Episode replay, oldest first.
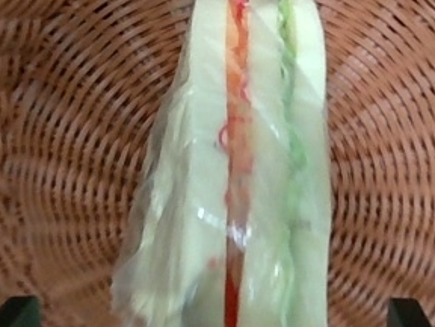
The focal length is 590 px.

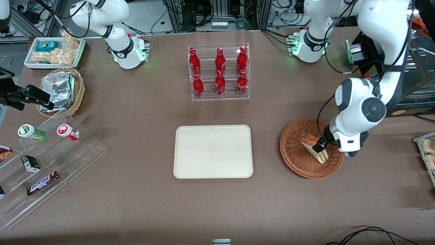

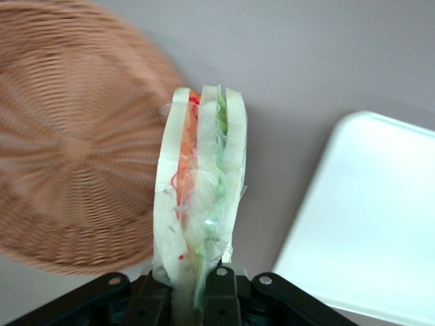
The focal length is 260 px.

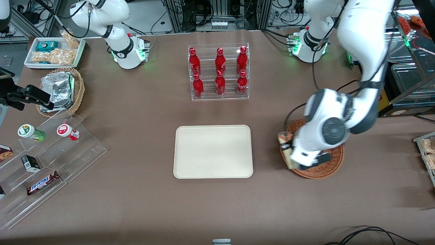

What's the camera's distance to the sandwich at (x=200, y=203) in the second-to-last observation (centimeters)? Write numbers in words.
twelve centimetres
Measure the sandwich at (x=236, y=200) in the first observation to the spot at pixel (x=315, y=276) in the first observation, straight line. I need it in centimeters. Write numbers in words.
three centimetres
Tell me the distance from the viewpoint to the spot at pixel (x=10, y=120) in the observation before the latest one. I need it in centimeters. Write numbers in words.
thirty centimetres
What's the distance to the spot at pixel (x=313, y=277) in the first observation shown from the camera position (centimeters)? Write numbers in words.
sixteen centimetres
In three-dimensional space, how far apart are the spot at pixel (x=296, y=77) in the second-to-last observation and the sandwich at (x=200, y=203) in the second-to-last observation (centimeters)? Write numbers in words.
twenty-two centimetres
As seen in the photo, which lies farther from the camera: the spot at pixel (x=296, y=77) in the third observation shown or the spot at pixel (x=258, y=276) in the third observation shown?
the spot at pixel (x=296, y=77) in the third observation shown
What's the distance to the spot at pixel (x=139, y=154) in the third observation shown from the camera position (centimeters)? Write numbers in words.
thirty centimetres
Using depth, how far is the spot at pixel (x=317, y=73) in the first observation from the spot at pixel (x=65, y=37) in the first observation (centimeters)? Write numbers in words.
twelve centimetres
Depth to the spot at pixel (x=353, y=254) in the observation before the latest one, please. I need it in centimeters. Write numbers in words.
thirty-five centimetres
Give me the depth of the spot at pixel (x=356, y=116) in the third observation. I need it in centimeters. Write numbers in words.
twenty-nine centimetres
